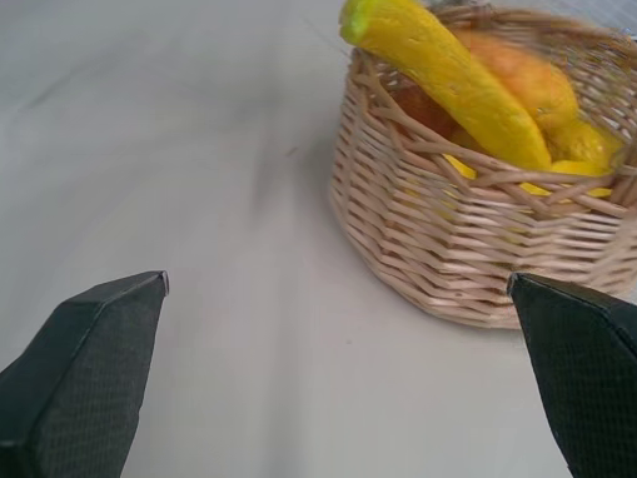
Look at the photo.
### is the camera less than 2 inches away from point (628, 456)
no

### With point (352, 412) as zero, what's the depth of point (270, 182)? Tell me briefly.
The depth gap between point (352, 412) and the farther point (270, 182) is 4.1 inches.

### Camera distance of point (484, 58)? Tell me briefly.
Point (484, 58) lies at roughly 11.8 inches from the camera.

### Estimate depth: point (144, 307). Tell me briefly.
The distance between the lens and point (144, 307) is 3.5 inches.

### Where along the depth axis is point (356, 100), counting from the camera? Tell me briefly.
The camera sees point (356, 100) at a depth of 10.5 inches.

### From the camera, how far is point (357, 48)? Tell me briefly.
Point (357, 48) has a depth from the camera of 10.7 inches.

### How long would a straight line from point (356, 100) to point (144, 307) be? Tell me briefly.
The actual distance between point (356, 100) and point (144, 307) is close to 8.1 inches.

